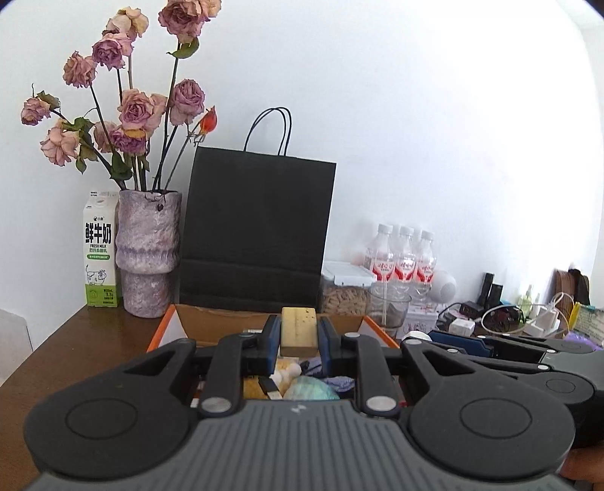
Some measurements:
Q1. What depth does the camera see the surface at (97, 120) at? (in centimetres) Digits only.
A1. 45.2

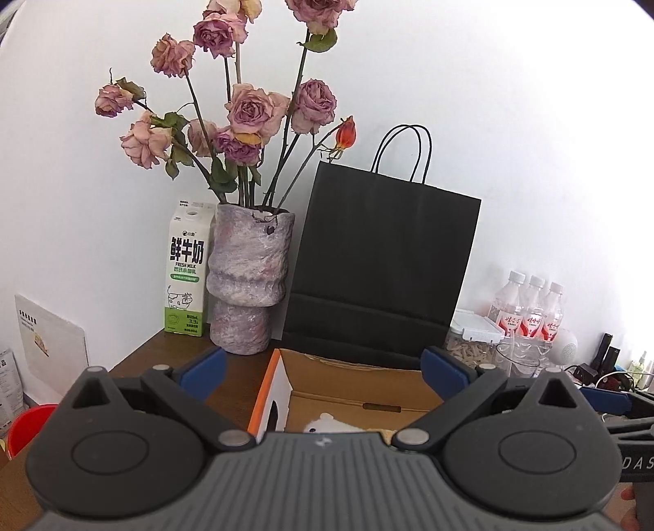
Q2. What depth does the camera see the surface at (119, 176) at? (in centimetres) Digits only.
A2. 53.7

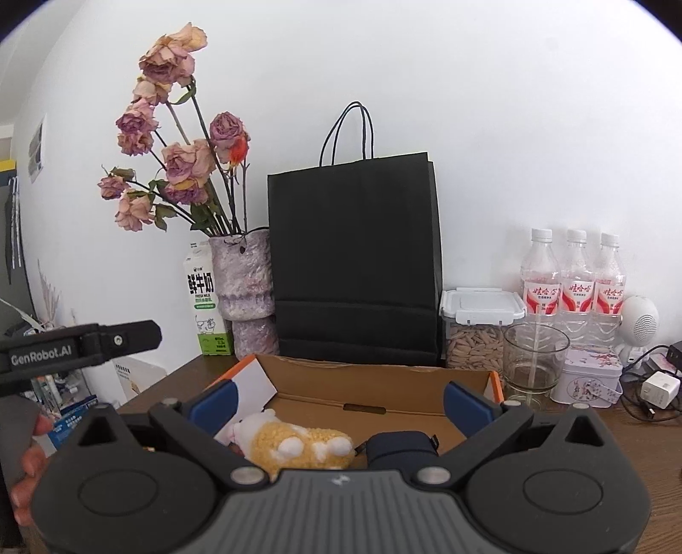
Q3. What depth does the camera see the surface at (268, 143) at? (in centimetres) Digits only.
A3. 52.7

